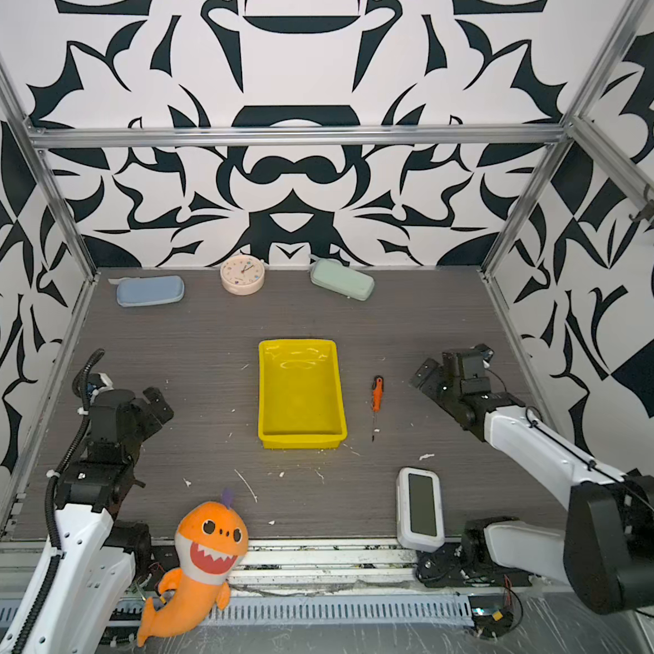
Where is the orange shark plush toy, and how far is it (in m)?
(211, 537), 0.707 m
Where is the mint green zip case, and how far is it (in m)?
(348, 281), 1.183 m
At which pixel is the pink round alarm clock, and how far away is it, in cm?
(241, 275), 118.5 cm
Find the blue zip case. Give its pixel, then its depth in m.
(150, 289), 1.151 m
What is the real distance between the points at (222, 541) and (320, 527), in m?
0.197
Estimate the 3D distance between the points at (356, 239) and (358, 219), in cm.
7.0
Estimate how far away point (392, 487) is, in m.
0.842
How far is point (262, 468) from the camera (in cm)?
87.0
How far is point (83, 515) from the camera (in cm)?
51.8
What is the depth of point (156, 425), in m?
0.727
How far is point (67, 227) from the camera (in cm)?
112.6
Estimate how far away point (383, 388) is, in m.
0.971
